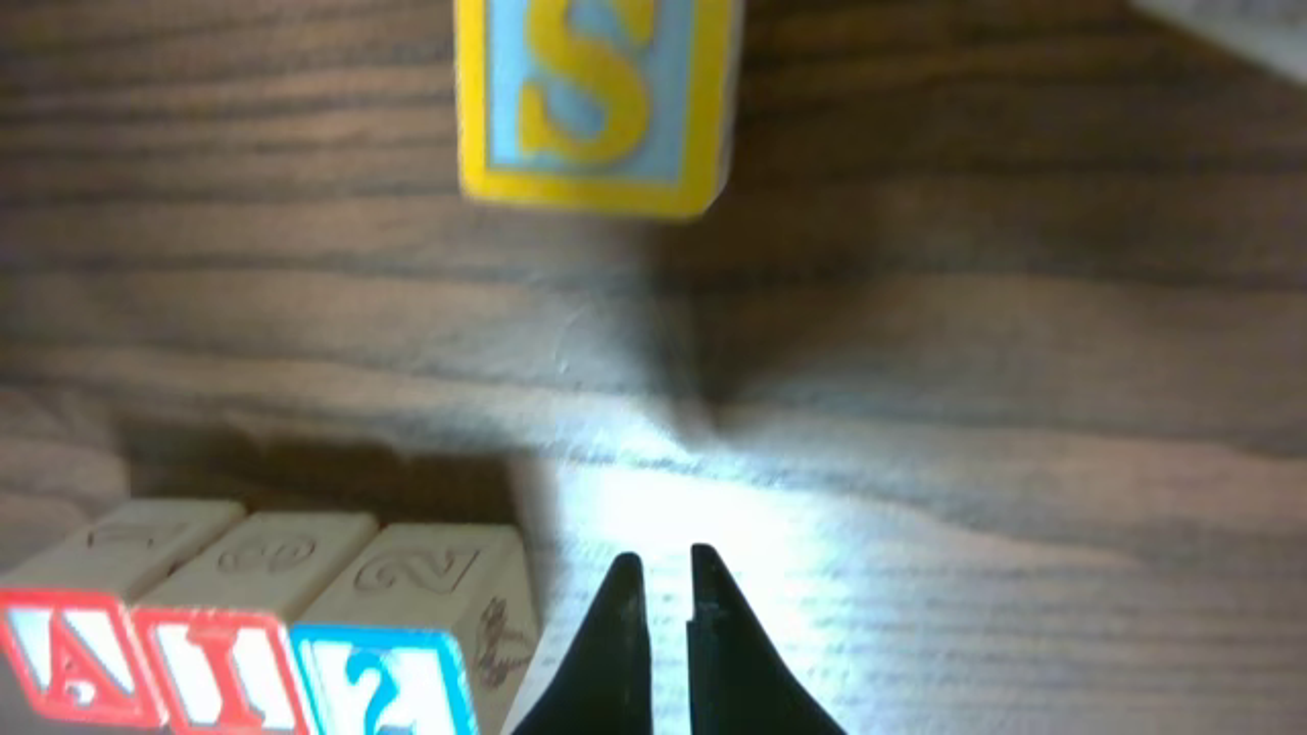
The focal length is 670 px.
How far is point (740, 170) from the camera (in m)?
0.10
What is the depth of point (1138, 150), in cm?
9.1
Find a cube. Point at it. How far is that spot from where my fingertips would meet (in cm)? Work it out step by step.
Where the fingertips would meet: at (645, 607), depth ≈ 9.5 cm
Cube: at (415, 635), depth ≈ 10.2 cm
Ahead = object depth - fingertip depth = 10.2 - 9.5 = 0.7 cm
Right of the fingertips ≈ -3.6 cm
Down from the fingertips ≈ 0.7 cm
Straight-line distance = √(ahead² + right² + down²) = √(0.7² + (-3.6)² + 0.7²) = 3.7 cm
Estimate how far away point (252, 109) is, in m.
0.11
